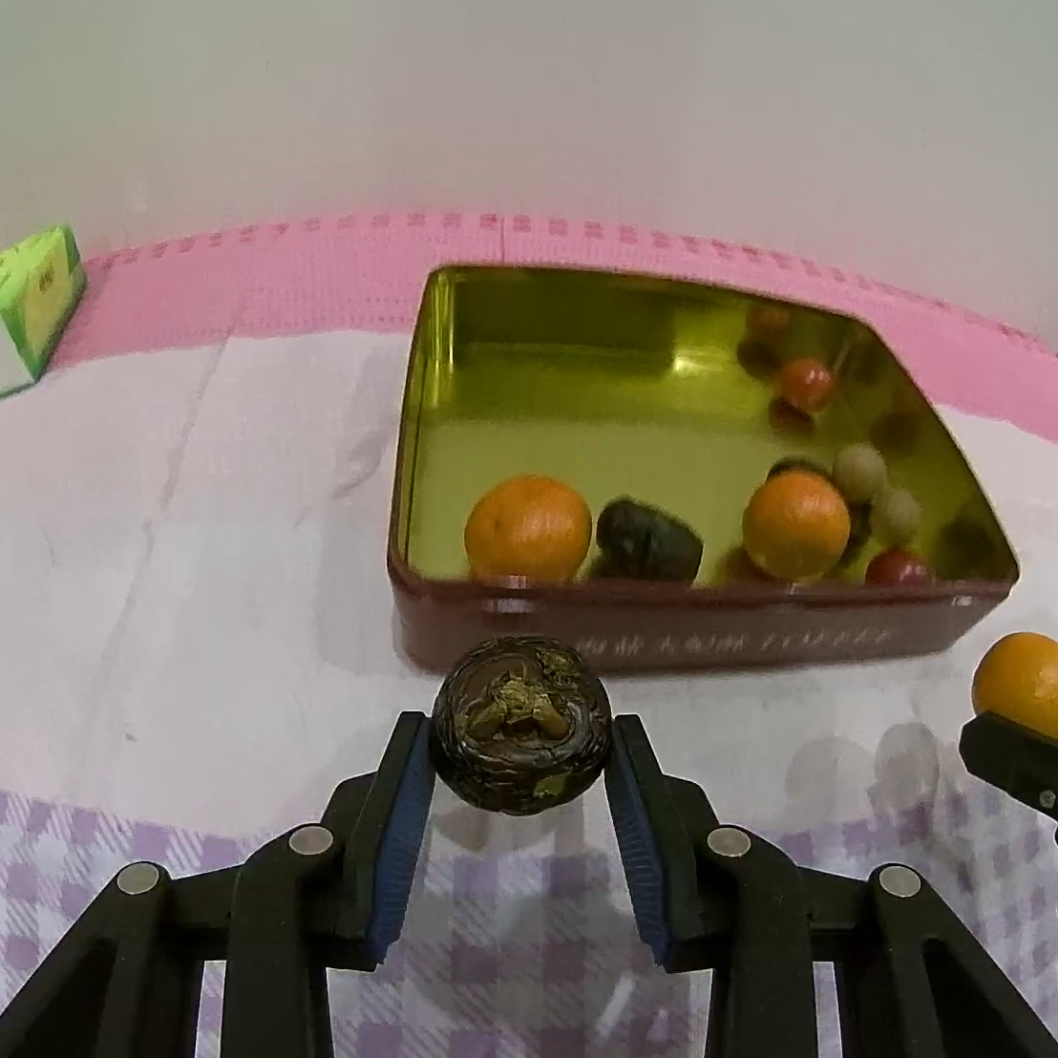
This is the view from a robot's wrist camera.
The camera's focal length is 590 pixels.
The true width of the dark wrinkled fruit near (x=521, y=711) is 3.5 cm.
